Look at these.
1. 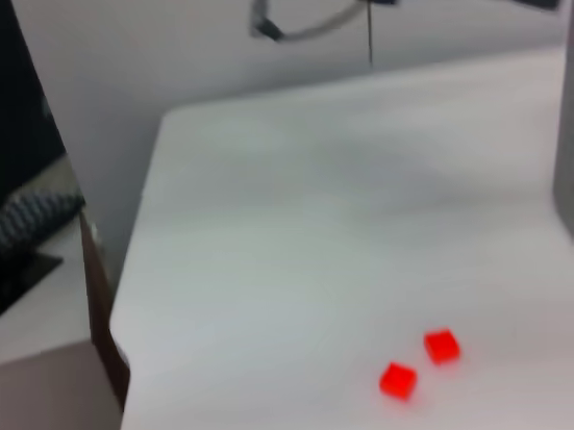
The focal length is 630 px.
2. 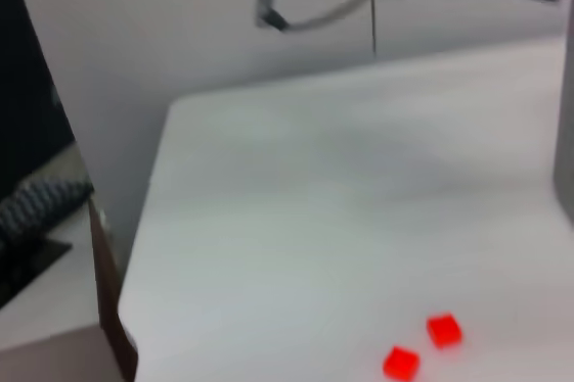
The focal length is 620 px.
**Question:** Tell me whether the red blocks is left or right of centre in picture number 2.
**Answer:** right

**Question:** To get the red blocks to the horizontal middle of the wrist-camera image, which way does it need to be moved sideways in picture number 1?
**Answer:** left

